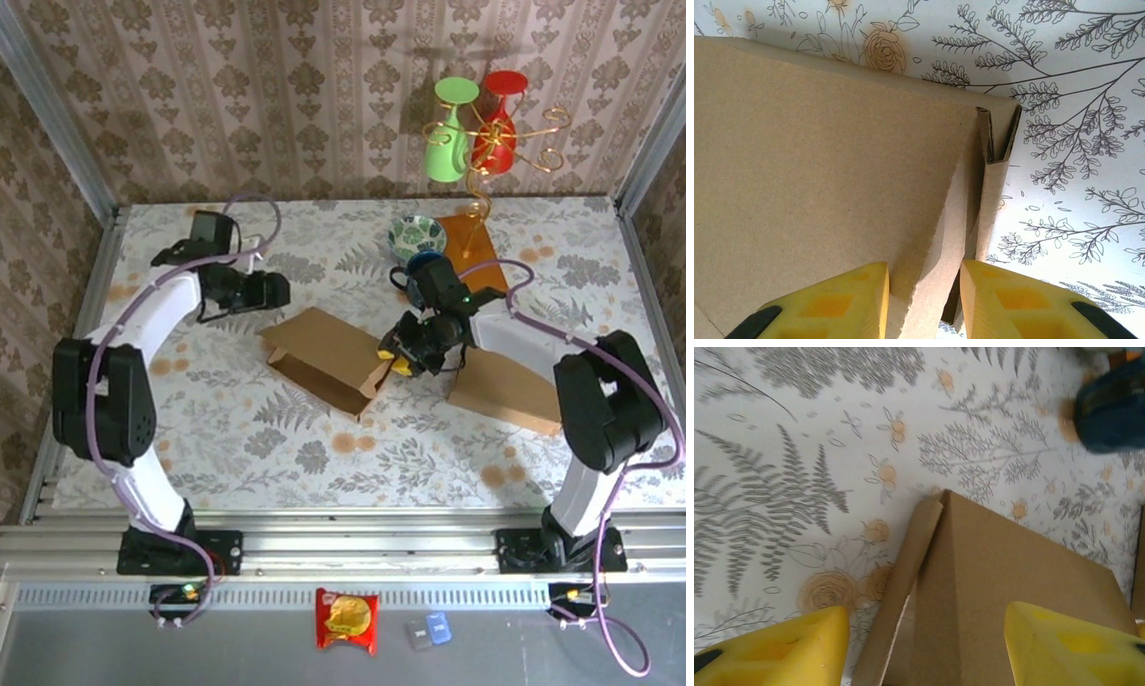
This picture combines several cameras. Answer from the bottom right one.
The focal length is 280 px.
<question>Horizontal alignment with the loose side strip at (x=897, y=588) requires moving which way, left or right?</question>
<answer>left</answer>
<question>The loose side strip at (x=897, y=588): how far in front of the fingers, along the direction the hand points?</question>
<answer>7.7 cm</answer>
